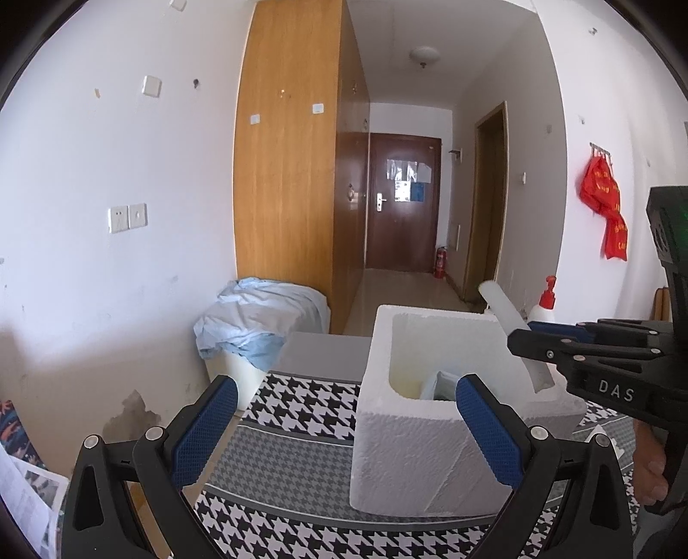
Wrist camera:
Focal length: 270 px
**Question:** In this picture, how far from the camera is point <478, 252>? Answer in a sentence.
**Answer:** The camera sees point <478, 252> at a depth of 257 centimetres.

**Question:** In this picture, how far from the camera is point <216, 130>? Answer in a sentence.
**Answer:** The camera sees point <216, 130> at a depth of 103 centimetres.

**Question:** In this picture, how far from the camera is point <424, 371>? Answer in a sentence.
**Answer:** The camera sees point <424, 371> at a depth of 30 centimetres.

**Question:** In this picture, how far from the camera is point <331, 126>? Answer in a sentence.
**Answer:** The camera sees point <331, 126> at a depth of 114 centimetres.

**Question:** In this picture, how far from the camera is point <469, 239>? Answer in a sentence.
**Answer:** The camera sees point <469, 239> at a depth of 261 centimetres.

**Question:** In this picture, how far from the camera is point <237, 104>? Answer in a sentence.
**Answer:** The camera sees point <237, 104> at a depth of 112 centimetres.

